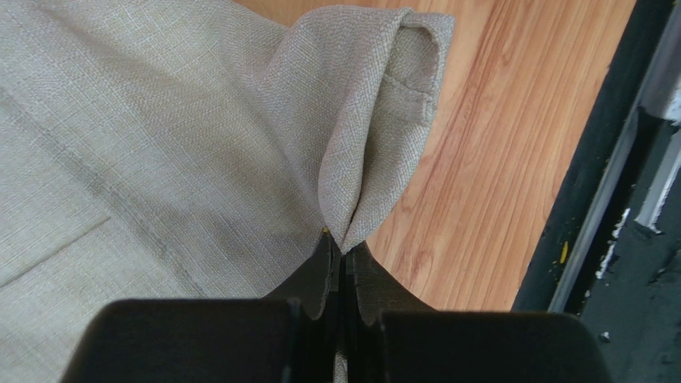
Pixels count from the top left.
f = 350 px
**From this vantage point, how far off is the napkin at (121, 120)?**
Roughly 13.0 centimeters from the viewpoint.

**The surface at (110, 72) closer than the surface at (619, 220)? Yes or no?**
yes

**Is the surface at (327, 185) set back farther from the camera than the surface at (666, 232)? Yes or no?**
no

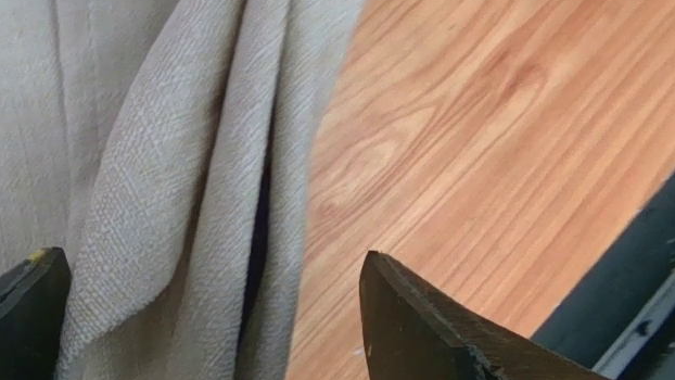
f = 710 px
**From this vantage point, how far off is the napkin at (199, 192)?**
Roughly 15.0 centimeters from the viewpoint.

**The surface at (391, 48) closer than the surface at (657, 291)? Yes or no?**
yes

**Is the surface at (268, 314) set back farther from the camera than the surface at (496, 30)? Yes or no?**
no

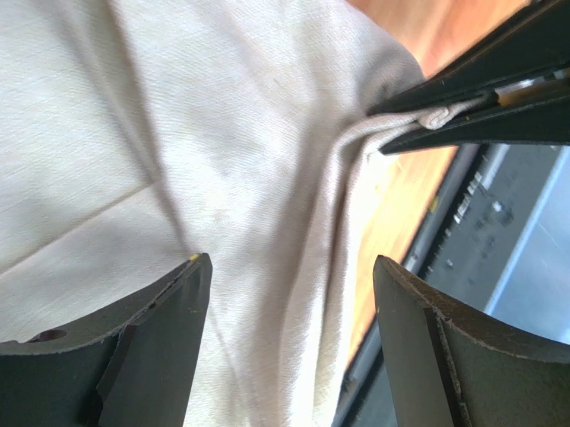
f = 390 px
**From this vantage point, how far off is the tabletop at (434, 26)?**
Roughly 21.2 centimeters from the viewpoint.

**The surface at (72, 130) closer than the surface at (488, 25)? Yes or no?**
yes

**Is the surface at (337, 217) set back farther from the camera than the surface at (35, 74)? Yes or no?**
yes

